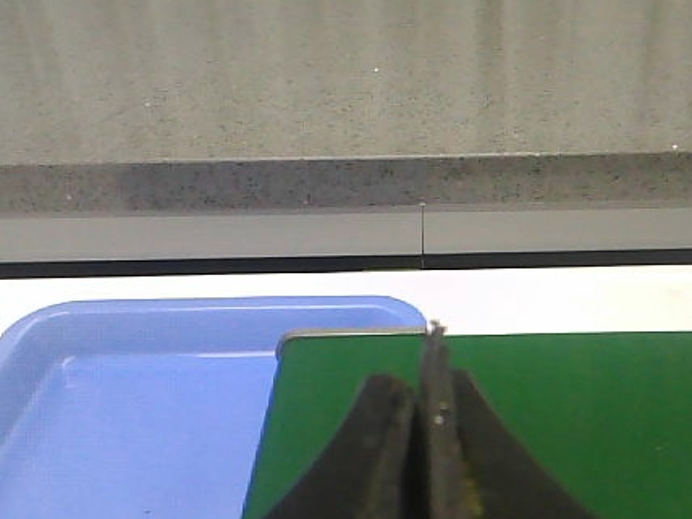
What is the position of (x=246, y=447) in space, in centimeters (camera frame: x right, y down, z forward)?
(-5.5, 10.4, 45.2)

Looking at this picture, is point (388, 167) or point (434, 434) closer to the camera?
point (434, 434)

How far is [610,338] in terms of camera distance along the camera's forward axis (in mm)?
407

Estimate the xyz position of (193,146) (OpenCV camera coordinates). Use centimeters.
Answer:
(-11.2, -8.3, 59.5)

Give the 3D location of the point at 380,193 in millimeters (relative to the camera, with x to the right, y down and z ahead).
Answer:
(25, -48, 577)

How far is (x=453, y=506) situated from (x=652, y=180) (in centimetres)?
52.7

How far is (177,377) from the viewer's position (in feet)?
1.671

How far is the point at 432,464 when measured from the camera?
87mm

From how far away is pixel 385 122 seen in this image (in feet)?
2.032

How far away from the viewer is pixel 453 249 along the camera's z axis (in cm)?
60.1

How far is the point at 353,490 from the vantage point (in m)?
0.080

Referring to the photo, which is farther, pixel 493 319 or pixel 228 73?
pixel 228 73

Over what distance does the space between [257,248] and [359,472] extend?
1.744ft

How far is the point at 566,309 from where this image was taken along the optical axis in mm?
549

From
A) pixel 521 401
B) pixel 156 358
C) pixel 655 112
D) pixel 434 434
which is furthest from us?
pixel 655 112

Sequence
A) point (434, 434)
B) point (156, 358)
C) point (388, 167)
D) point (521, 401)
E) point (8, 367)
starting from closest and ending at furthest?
point (434, 434) → point (521, 401) → point (8, 367) → point (156, 358) → point (388, 167)

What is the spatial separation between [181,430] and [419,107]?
1.057 ft

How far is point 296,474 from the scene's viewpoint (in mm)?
349

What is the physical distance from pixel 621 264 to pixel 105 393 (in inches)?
14.89

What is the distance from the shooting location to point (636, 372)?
15.14 inches

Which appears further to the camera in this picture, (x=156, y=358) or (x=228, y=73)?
(x=228, y=73)

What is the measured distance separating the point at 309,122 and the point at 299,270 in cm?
11.7

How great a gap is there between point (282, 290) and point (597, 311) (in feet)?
0.748
